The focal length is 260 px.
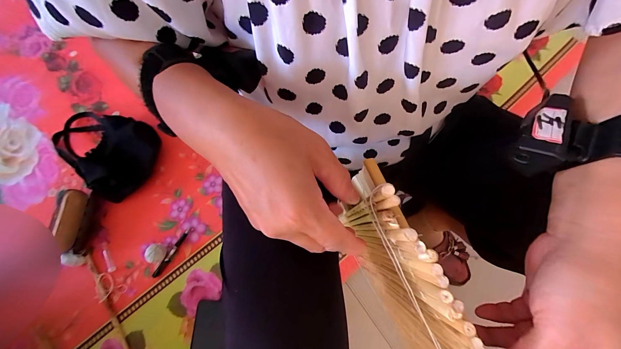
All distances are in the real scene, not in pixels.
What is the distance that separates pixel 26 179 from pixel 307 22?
908 millimetres

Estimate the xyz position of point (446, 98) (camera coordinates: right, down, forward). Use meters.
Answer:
(0.140, -0.079, 0.270)

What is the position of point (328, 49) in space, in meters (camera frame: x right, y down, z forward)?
(0.014, -0.095, 0.199)

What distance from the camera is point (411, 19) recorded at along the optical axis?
17.3 centimetres

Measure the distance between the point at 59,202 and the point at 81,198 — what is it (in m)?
0.052

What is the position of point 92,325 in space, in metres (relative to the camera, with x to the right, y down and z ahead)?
(-0.501, 0.347, 0.604)

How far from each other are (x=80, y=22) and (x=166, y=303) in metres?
0.613

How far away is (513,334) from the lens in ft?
0.726

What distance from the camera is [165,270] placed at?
63.6 centimetres

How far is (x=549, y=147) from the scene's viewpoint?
196mm

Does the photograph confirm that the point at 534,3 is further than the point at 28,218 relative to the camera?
No

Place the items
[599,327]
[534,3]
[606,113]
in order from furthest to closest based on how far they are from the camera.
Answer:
1. [606,113]
2. [534,3]
3. [599,327]

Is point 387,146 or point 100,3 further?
point 387,146

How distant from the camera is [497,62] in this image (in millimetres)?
222

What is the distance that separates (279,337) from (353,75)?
0.214m

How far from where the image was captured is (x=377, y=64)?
0.681ft

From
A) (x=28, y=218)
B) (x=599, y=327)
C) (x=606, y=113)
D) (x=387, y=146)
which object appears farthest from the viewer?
(x=28, y=218)

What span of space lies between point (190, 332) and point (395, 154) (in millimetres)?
606

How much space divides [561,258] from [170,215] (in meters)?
0.728

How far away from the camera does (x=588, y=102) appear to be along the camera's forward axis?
21.5cm

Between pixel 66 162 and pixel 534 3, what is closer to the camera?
pixel 534 3

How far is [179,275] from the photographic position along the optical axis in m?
0.636

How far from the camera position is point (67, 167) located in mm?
694
